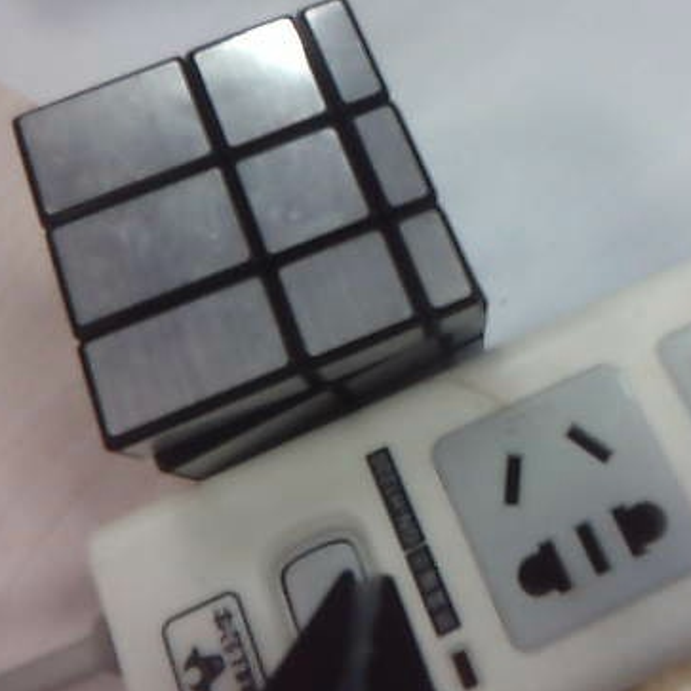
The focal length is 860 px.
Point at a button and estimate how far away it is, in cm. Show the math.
Position in the image: (313, 573)
Opposite edges: (288, 601), (353, 548)
Apparent size = sqrt((353 - 288)^2 + (601 - 548)^2) = 84 px
Actual size ≈ 1.2 cm
Depth = focal length * actual size / apparent size = 860 * 1.2 / 84 = 12.3 cm
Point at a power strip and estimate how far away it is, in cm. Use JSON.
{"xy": [644, 474], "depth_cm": 13.8}
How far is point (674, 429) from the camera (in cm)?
14.0
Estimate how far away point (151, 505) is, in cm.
14.0
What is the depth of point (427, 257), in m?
0.128
